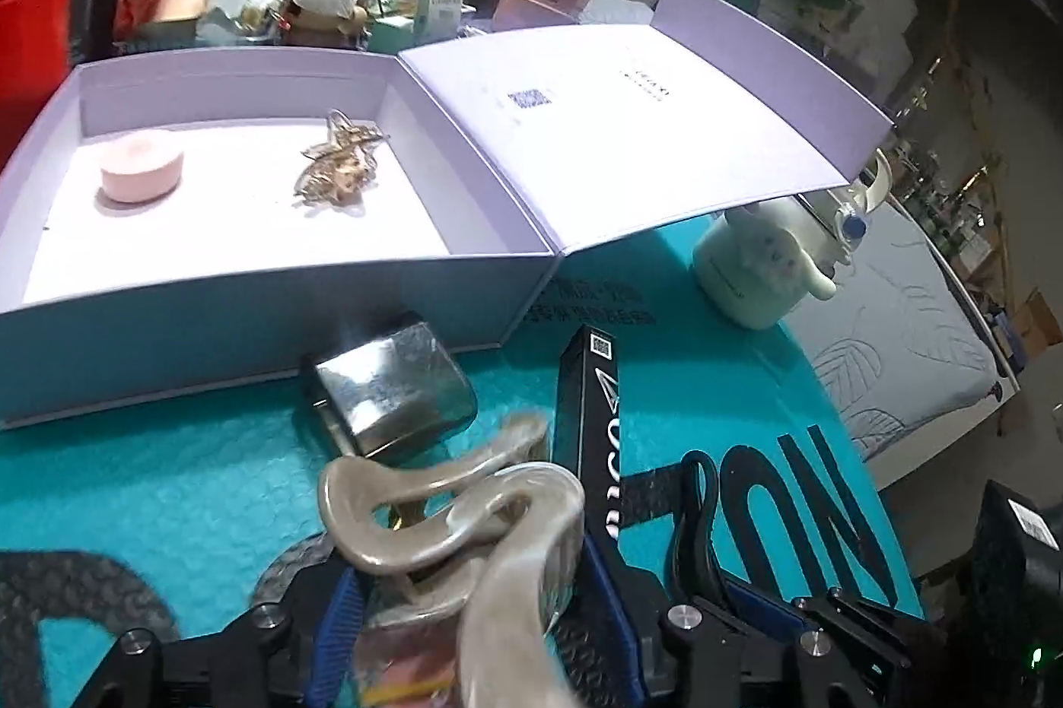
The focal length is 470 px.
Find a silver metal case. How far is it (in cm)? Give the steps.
Pixel: (395, 384)
Opposite edges: (322, 425), (456, 362)
Size in pixels = √((456 - 322)² + (425 - 362)²) = 148 px
Real size ≈ 4.8 cm
Depth = focal length · real size / size in pixels = 470 · 4.8 / 148 = 15.2 cm
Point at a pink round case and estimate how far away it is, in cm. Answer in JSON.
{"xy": [140, 166], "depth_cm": 16.7}
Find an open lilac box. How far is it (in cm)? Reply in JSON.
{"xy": [185, 317], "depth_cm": 12.0}
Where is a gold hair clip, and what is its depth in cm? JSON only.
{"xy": [342, 169], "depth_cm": 21.6}
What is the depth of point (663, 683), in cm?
6.5
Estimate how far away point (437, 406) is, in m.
0.146
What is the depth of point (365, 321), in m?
0.160
